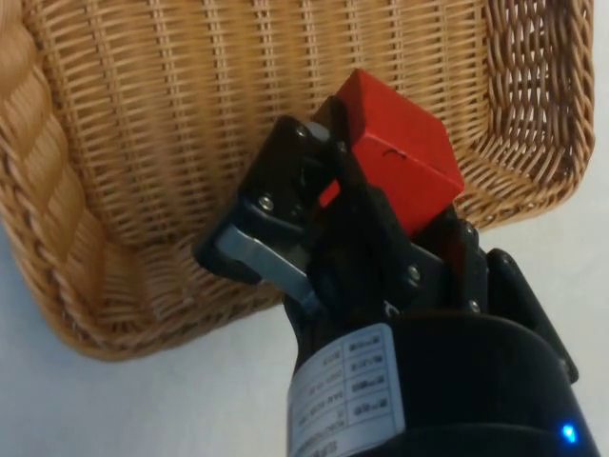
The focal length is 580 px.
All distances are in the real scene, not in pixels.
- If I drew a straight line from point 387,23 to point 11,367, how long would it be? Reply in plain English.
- Measured point to point, point 387,23 and point 11,367 are 10.4 inches apart.
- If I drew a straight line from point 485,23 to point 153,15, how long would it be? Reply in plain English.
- Measured point to point, point 485,23 and point 153,15 are 7.4 inches apart.
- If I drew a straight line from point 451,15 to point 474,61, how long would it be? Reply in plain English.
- Measured point to point, point 451,15 and point 474,61 are 1.2 inches apart.
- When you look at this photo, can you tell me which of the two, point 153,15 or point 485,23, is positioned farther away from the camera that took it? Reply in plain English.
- Of the pair point 153,15 and point 485,23, the one farther out is point 485,23.
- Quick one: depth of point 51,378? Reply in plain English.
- The distance between the lens and point 51,378 is 12.1 inches.
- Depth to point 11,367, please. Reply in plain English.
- Looking through the camera, point 11,367 is about 11.7 inches away.
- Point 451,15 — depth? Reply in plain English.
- The range from the camera to point 451,15 is 12.7 inches.
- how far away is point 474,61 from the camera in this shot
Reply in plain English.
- The z-distance from the camera to point 474,61 is 13.4 inches.
